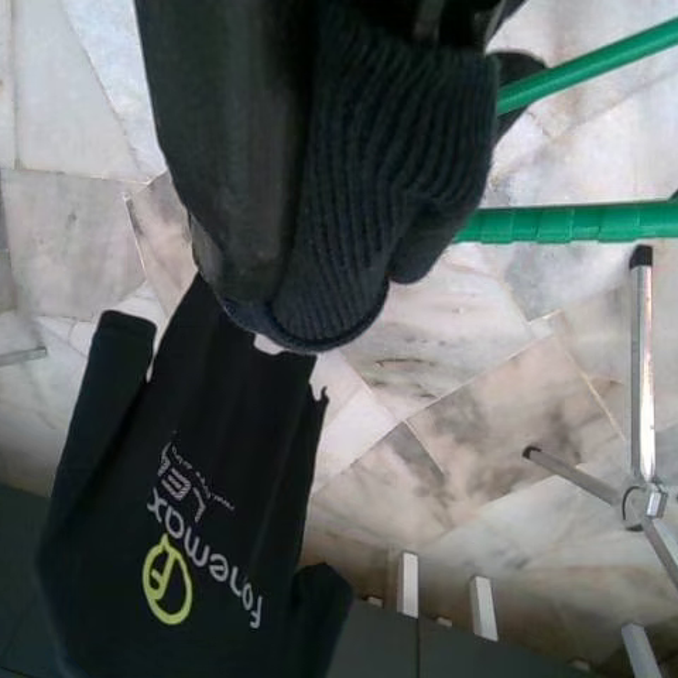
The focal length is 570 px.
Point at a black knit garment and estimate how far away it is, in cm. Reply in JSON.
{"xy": [401, 127], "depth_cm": 7.0}
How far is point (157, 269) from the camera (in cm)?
102.9
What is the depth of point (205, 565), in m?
0.555
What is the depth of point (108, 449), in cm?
51.7
